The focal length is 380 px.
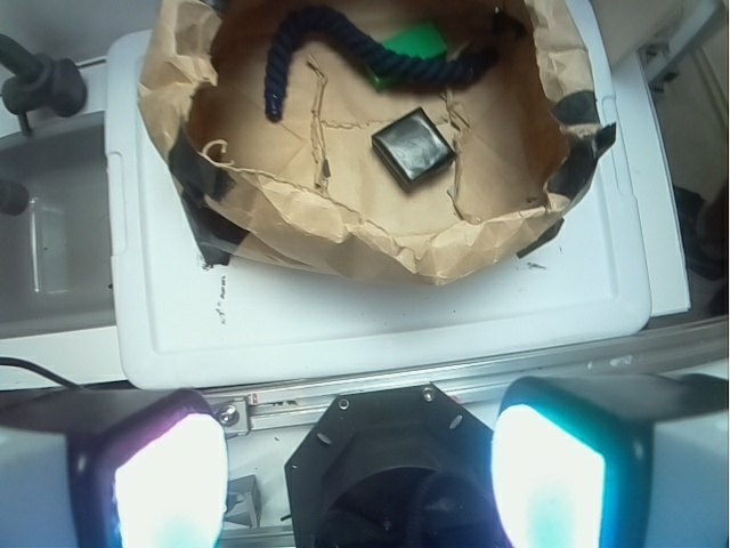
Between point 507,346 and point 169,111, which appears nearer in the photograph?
point 169,111

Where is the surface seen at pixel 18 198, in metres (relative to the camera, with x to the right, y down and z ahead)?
(-0.304, -0.075, 0.322)

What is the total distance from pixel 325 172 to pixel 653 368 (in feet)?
0.975

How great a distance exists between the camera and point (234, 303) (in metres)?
0.286

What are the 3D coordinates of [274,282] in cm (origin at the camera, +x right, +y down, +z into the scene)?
(-5.5, 0.2, 28.6)

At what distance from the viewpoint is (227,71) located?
296mm

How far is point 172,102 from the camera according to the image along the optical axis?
0.190 metres

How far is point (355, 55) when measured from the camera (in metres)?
0.275

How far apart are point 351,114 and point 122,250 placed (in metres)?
0.211

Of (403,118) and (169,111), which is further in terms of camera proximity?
(403,118)

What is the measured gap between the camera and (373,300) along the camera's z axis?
0.927ft

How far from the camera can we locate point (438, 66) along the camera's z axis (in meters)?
0.269

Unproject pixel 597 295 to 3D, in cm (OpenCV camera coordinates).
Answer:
(19.1, 1.2, 27.9)

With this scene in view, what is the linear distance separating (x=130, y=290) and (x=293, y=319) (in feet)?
0.433

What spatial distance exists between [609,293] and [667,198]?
9.7 cm

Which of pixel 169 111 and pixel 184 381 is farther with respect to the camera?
pixel 184 381

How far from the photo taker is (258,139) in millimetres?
293

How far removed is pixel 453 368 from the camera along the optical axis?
278 millimetres

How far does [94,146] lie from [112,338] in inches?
6.68

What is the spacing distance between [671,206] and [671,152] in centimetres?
4.7

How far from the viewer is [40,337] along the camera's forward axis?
12.02 inches
